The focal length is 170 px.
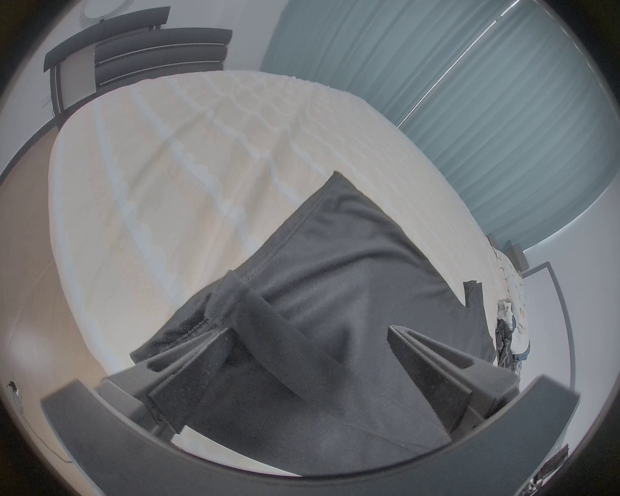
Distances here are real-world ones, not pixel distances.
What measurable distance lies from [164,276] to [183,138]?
17.1cm

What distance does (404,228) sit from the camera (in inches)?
10.49

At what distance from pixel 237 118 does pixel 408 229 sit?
340 mm

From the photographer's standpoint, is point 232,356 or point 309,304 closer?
point 232,356

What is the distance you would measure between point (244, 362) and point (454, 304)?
351 millimetres

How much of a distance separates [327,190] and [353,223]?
0.055 m

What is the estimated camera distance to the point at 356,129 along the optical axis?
0.414 m

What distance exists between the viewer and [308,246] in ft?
0.523

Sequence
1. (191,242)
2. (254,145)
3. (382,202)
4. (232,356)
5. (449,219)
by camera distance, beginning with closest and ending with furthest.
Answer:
(232,356), (191,242), (254,145), (382,202), (449,219)

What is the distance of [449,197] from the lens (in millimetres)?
659

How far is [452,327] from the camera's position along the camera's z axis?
0.218m

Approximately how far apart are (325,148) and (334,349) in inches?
11.78

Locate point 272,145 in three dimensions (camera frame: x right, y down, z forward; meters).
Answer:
(-0.050, -0.140, 0.205)

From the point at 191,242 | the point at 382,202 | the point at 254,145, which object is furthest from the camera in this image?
the point at 382,202

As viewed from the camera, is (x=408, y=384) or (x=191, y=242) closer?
(x=191, y=242)

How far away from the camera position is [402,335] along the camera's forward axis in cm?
7.5

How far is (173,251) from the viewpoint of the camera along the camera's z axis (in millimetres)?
106

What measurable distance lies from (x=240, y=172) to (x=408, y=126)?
1549 millimetres

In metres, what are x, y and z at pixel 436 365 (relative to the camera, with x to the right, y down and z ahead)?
(0.049, 0.045, 0.047)

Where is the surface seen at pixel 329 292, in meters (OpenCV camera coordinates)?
(0.018, 0.040, 0.148)

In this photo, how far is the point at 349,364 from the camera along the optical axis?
0.404ft

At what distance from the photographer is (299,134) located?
0.842 feet

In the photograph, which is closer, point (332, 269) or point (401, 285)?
point (332, 269)
